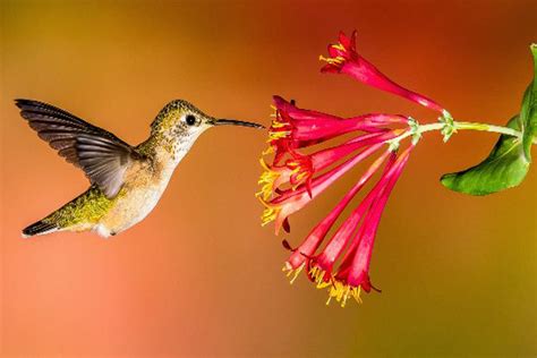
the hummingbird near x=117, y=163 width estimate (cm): 3
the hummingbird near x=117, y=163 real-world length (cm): 8
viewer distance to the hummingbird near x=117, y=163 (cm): 35
